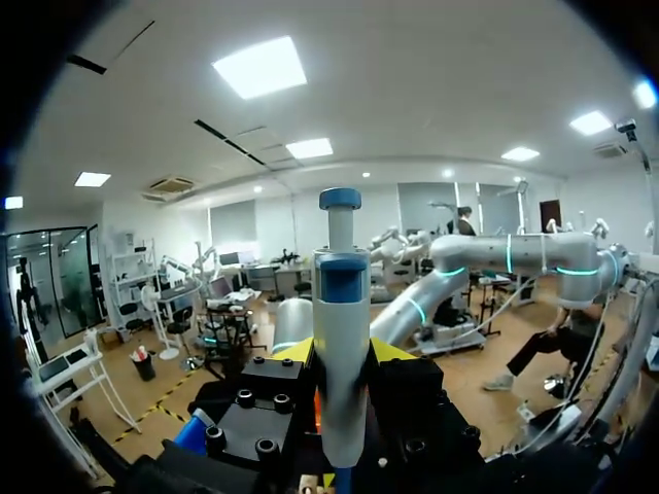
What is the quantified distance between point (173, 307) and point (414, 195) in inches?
222.63

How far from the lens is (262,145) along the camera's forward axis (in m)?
2.531

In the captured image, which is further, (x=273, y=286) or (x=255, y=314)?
(x=273, y=286)

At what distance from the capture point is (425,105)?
1.778 meters

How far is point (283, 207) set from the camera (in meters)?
5.314

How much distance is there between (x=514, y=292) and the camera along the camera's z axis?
10.627 ft

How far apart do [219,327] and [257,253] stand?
10.976ft

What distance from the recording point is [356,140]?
279.0cm

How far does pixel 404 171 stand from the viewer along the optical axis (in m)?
4.103

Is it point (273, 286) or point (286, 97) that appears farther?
point (273, 286)

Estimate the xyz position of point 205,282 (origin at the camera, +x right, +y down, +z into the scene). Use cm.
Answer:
(-184.4, 33.8, 258.6)

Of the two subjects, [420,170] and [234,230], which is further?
[234,230]

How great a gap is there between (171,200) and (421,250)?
5.114 m

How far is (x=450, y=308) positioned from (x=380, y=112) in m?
2.282

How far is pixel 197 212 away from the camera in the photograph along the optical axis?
5.276m

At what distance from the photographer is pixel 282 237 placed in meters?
5.393

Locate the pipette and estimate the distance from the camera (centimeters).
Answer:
[340, 298], 8.2 centimeters

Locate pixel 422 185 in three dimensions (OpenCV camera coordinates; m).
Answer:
(2.114, -1.841, 5.088)
